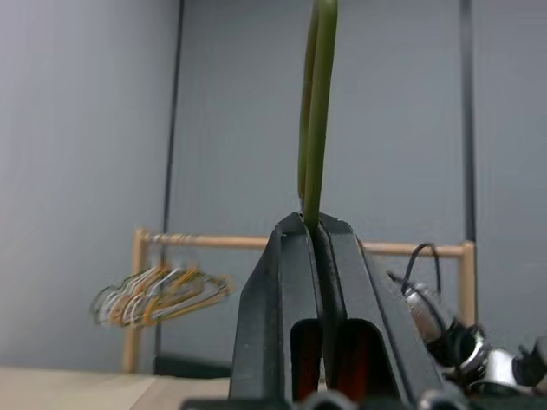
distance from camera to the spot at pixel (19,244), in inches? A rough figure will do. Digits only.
31
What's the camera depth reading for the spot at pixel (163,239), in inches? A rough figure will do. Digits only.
32
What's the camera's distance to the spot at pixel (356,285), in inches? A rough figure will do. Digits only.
3
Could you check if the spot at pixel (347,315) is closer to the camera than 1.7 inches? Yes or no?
no
